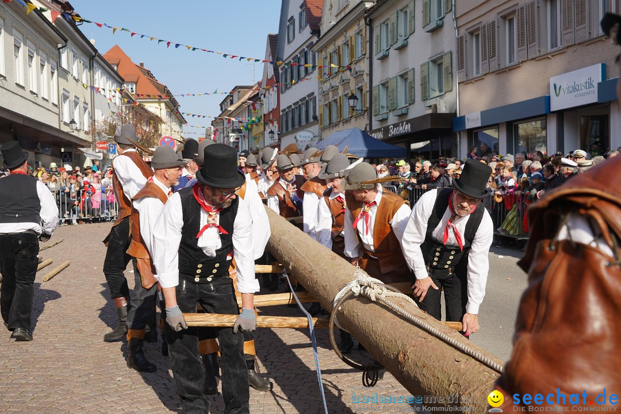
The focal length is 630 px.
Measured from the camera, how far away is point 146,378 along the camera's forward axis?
5.29m

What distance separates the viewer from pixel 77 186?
21000 millimetres

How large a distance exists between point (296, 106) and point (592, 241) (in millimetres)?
43348

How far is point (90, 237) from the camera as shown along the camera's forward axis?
55.2ft

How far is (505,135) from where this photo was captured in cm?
1786

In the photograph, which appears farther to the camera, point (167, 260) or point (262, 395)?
point (262, 395)

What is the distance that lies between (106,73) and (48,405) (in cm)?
4697

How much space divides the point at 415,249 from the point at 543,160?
8.39 m

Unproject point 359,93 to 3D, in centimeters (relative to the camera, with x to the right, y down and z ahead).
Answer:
(241, -556, 3088)

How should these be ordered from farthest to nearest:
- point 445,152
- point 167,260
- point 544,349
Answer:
point 445,152 → point 167,260 → point 544,349

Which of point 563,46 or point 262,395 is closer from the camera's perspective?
point 262,395

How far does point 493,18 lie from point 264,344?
49.6 feet

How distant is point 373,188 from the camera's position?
548cm

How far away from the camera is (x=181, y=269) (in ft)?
14.2

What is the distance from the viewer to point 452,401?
2371mm

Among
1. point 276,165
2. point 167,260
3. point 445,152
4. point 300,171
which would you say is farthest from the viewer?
point 445,152

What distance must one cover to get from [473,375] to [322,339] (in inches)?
164

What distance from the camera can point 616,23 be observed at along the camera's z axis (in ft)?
4.72

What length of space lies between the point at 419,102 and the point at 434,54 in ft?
6.37

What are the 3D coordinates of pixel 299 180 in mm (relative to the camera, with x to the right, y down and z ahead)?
(-175, -440, 10375)

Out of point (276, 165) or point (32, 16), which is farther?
point (32, 16)

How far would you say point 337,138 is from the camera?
20750 mm

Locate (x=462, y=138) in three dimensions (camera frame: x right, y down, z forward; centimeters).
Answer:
(495, -224, 2059)
